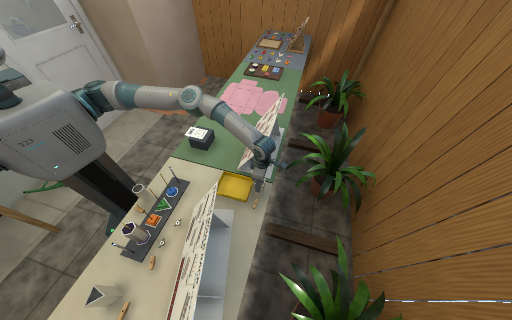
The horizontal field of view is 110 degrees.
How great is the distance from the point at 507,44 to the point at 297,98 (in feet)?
7.430

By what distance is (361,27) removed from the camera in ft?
7.123

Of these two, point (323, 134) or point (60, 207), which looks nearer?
point (60, 207)

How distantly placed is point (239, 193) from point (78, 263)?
1.540 metres

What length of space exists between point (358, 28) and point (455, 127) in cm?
198.7

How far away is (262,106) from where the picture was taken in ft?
4.517

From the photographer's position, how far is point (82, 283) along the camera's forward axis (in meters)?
0.676

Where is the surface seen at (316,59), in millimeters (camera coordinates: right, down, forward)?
(863, -1434, 2569)

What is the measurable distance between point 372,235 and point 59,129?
5.936 ft

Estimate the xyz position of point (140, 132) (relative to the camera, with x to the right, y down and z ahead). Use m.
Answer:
(-1.485, -0.354, 2.315)

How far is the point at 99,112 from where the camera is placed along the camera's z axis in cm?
77.0

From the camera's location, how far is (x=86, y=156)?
2.545 ft

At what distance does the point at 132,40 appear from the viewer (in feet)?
6.342

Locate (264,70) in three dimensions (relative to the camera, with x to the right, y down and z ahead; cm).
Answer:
(8.0, -84.0, 168.9)

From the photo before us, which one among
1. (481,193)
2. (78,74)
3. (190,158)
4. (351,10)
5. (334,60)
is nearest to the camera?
(481,193)

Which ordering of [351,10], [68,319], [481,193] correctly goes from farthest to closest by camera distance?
[351,10] → [481,193] → [68,319]

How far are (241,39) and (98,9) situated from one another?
5.327ft

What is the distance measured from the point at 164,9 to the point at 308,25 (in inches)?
68.24

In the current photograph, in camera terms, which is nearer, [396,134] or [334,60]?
[396,134]

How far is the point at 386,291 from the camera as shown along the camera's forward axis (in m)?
1.031

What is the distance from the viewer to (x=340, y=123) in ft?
8.358

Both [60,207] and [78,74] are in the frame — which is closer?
[60,207]

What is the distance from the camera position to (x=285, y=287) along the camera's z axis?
1.361 metres
